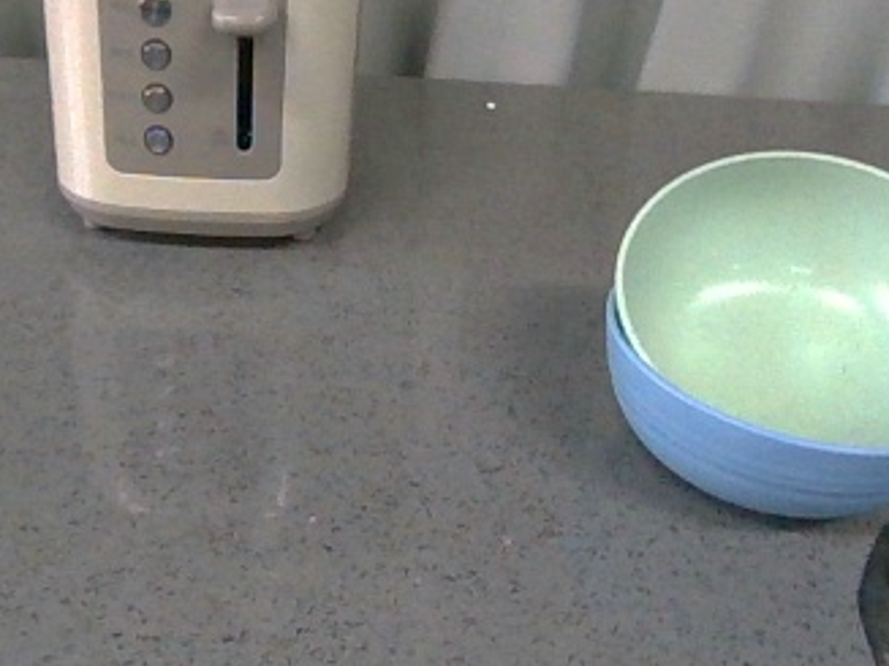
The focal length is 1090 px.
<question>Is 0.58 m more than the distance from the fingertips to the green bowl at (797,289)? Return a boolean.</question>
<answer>true</answer>
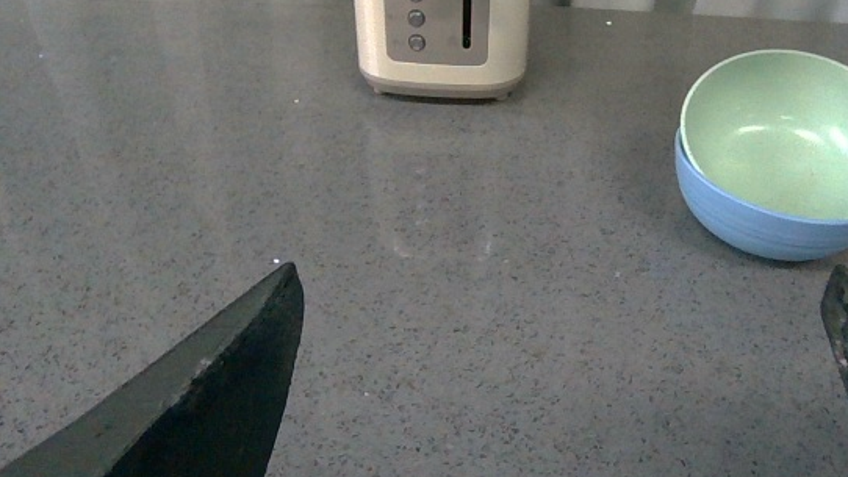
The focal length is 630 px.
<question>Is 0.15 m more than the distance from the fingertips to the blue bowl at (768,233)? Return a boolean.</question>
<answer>false</answer>
